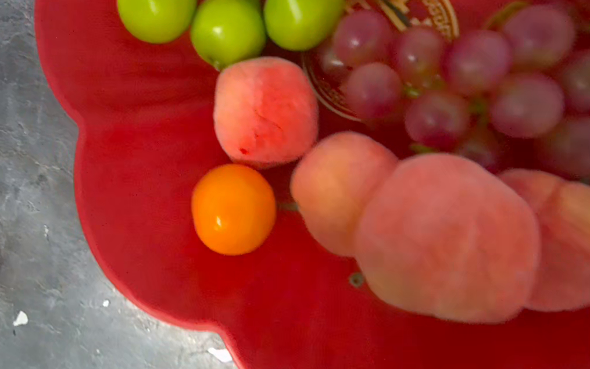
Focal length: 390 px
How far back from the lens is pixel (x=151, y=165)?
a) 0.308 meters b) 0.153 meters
b) 0.153 meters
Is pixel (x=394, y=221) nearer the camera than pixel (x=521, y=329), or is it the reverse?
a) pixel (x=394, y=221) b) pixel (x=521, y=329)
a) pixel (x=394, y=221)
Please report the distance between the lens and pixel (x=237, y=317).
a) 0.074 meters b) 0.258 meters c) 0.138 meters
c) 0.138 meters
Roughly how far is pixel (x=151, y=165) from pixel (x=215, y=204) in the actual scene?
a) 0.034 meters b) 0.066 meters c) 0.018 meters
a) 0.034 meters
